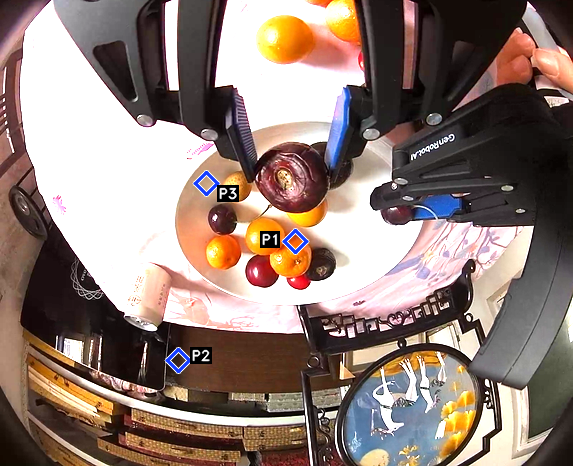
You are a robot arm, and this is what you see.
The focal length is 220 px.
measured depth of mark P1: 22.7cm
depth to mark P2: 77.2cm
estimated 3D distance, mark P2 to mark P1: 92.9cm
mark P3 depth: 17.3cm
